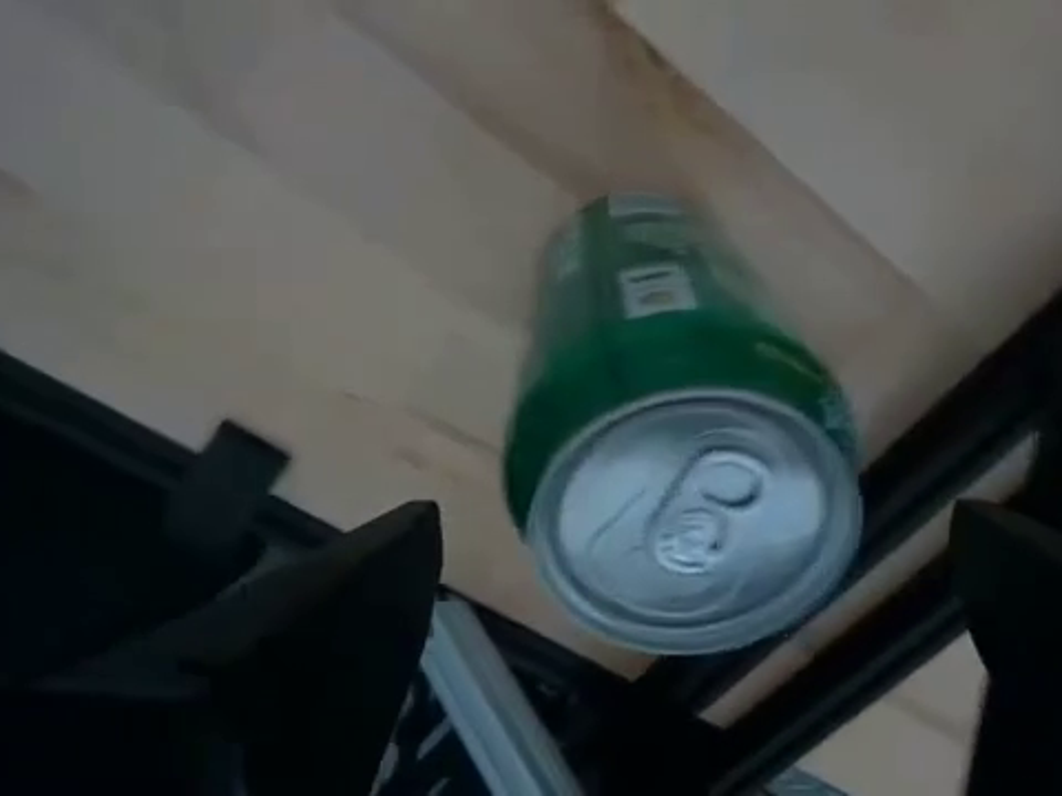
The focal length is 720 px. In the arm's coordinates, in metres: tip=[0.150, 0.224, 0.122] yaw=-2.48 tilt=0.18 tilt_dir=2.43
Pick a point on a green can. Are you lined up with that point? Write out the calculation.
Green can: at (682, 487)
Going straight down, the gripper lands at: (681, 503)
Offset right in the image ≈ 0.000 m
Offset up in the image ≈ 0.003 m
Image right, in the arm's axes = (cos(yaw), sin(yaw)) = (cos(-2.48), sin(-2.48)) = (-0.789, -0.614)
Image up, in the arm's axes = (-sin(yaw), cos(yaw)) = (0.614, -0.789)
Move = offset right × image right + offset up × image up = 0.000 × (-0.789, -0.614) + 0.003 × (0.614, -0.789) = (0.002, -0.002) m
Target = tip + move = (0.150, 0.224) + (0.002, -0.002) = (0.152, 0.222) m
Distance to move = √(0.002² + (-0.002)²) = 0.003 m
Lined up (within 0.02 m)? 0.003 < 0.02, so yes
